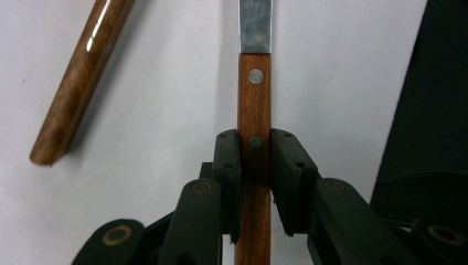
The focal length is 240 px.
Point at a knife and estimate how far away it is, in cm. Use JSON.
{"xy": [254, 94], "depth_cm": 8.7}
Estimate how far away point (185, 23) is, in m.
0.11
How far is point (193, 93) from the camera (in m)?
0.12
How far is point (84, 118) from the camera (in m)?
0.12
